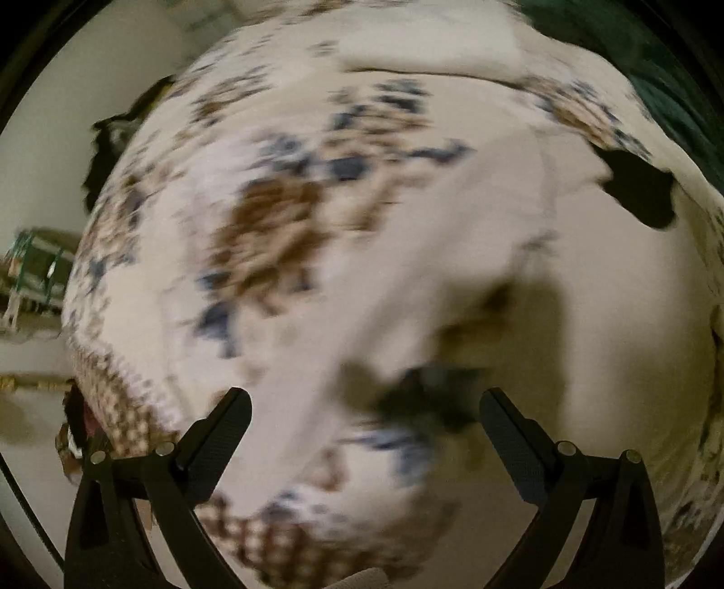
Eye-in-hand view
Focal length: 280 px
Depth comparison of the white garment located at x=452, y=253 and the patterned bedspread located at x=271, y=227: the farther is the patterned bedspread.
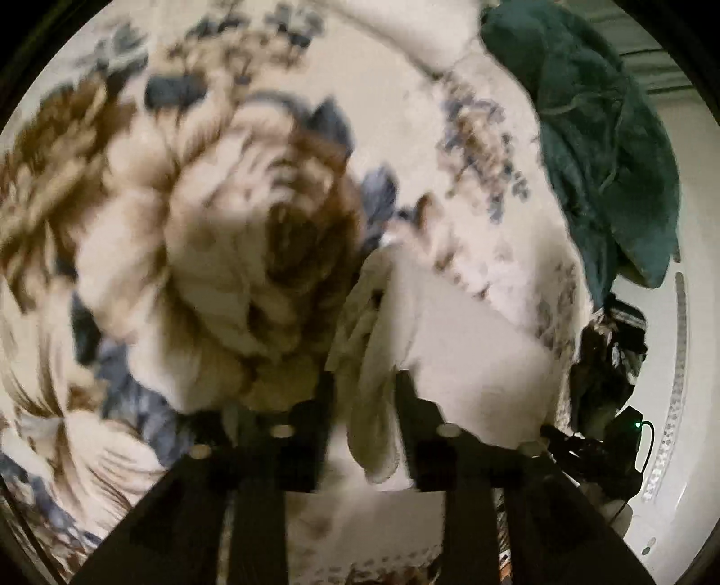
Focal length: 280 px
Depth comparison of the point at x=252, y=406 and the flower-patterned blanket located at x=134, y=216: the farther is the point at x=252, y=406.
